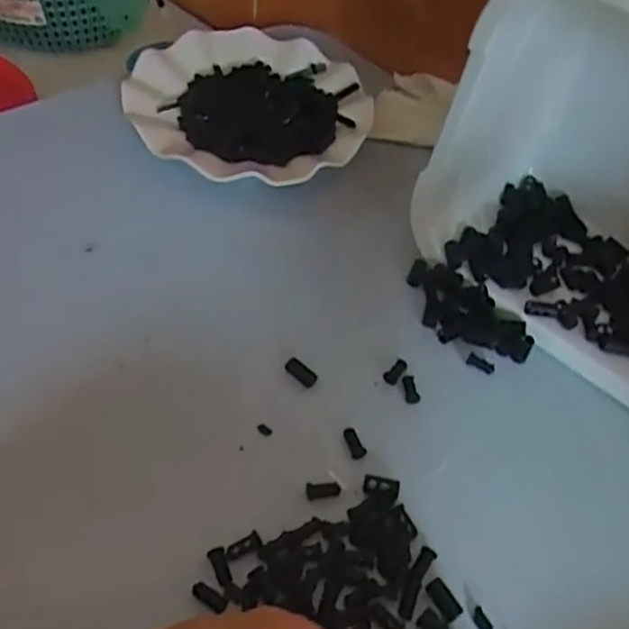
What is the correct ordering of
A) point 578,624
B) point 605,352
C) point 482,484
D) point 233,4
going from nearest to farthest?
1. point 578,624
2. point 482,484
3. point 605,352
4. point 233,4

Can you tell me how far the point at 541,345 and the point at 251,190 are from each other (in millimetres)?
207

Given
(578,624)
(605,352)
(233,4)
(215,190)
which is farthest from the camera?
(233,4)

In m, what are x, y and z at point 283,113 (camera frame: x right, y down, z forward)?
(-0.023, -0.147, 0.486)

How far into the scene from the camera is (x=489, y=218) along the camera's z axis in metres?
0.460

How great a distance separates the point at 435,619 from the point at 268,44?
0.435 m

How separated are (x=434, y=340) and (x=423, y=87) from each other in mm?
256

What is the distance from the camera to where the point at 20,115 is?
1.512ft

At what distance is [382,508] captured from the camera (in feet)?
1.058

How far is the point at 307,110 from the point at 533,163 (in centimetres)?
17.0

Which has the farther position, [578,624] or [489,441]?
[489,441]

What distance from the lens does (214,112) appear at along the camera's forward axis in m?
0.490

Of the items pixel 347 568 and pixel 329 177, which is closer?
pixel 347 568

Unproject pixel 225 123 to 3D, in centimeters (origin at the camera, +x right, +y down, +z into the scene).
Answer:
(-6.5, -13.9, 48.3)

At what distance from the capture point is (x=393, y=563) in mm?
306

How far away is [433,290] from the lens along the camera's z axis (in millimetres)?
411

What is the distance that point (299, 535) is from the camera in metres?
0.311

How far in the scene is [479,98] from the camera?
38.0 cm

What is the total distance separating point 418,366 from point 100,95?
293 millimetres

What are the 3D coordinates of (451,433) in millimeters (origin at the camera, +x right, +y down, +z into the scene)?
(75, 64, 359)

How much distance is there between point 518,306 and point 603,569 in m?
0.153

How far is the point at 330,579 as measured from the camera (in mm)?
301

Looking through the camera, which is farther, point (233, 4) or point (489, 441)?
point (233, 4)
